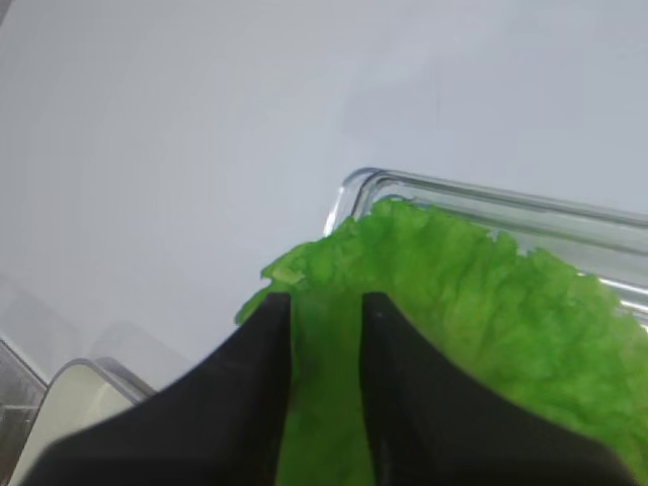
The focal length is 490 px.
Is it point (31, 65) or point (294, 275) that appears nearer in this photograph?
point (294, 275)

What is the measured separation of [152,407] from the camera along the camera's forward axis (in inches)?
2.67

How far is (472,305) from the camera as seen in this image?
155 mm

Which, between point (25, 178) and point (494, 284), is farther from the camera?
point (25, 178)

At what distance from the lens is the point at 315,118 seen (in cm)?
27.1

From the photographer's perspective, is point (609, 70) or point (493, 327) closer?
point (493, 327)

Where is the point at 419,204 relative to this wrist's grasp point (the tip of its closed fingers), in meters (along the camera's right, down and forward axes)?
(0.029, -0.032, 0.031)

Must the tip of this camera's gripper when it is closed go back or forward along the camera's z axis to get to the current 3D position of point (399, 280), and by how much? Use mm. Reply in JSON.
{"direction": "forward", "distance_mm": 23}

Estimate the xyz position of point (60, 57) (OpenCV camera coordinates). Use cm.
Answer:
(-24.1, -15.5, 45.2)

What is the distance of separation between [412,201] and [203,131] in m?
0.204

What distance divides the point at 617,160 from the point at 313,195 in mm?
136

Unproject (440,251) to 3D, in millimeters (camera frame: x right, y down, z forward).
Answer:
(35, 7, 153)

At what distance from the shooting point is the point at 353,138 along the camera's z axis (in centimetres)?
25.3

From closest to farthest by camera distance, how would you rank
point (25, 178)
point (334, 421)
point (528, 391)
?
point (334, 421)
point (528, 391)
point (25, 178)

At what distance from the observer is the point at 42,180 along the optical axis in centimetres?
41.0

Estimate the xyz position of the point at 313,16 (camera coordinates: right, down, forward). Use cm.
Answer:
(-0.8, -12.4, 29.3)

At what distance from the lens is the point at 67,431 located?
293 millimetres

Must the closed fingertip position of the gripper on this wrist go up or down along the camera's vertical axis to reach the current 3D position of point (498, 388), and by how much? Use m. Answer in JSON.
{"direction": "down", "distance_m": 0.023}

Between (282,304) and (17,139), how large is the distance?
44.8cm

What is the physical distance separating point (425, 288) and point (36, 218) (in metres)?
0.360

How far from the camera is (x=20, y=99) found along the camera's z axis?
0.471 metres

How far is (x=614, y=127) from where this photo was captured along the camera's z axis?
0.622 ft

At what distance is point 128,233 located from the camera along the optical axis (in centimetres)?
33.1

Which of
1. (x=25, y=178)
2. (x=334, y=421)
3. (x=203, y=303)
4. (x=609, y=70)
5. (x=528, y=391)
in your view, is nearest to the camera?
(x=334, y=421)

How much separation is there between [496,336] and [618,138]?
9.5cm

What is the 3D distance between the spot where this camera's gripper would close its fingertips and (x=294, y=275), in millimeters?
18

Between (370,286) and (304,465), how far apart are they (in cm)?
4.8
